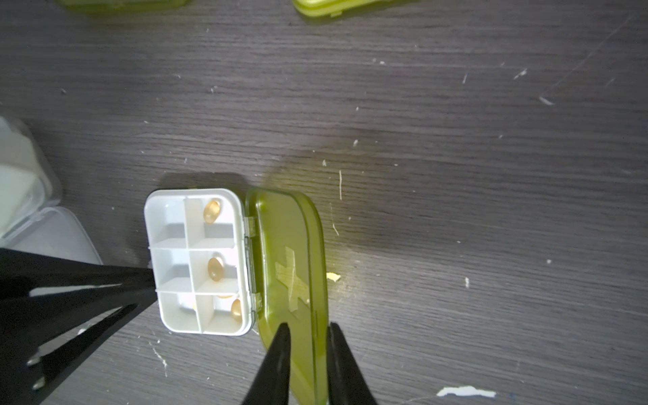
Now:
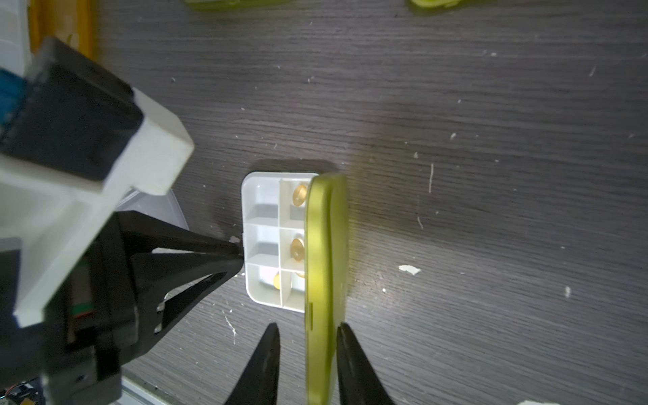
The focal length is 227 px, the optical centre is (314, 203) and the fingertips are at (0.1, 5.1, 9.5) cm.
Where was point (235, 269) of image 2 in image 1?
[148, 298]
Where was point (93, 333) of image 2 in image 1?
out of view
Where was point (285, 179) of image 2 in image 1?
[191, 196]
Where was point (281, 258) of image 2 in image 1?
[194, 282]
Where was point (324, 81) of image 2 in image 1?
[228, 91]
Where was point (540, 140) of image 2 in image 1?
[429, 143]
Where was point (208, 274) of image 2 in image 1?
[111, 309]
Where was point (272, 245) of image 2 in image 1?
[190, 267]
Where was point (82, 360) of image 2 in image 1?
out of view
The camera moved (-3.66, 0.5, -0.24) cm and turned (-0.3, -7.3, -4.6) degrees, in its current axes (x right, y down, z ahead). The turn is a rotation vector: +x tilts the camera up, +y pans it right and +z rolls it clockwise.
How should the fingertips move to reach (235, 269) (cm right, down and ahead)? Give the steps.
Same point in image 1: (148, 298)
Lens distortion: small
Without the rotation = (148, 298) rotated by (0.3, 7.3, 4.6) degrees = (183, 278)
Shift in x = 183 - 235 = -52 px
Pixels from centre = 183 - 314 = -131 px
Depth = (focal length × move right - pixels from centre × move ahead) / shift = (227 × (-3.66) - (-131) × (-0.24)) / (-52) = (-830.82 - 31.44) / (-52) = -862.26 / (-52) = 16.6 cm
Right of the camera ≈ -5.8 cm
Down from the camera ≈ 4.5 cm
Offset = (right, down, depth) - fingertips = (-5.8, 4.5, 16.6) - (0.1, 5.1, 9.5) = (-5.9, -0.6, 7.1) cm
Between the fingers? no
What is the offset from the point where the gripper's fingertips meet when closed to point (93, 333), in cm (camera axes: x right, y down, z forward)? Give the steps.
Same point in image 1: out of view, so can't triangulate
Depth ≈ 9.5 cm
Right of the camera ≈ -9.2 cm
Down from the camera ≈ 5.1 cm
Offset = (right, down, depth) - fingertips = (-9.2, 5.1, 9.5) - (0.1, 5.1, 9.5) = (-9.3, 0.0, 0.0) cm
Between the fingers? no
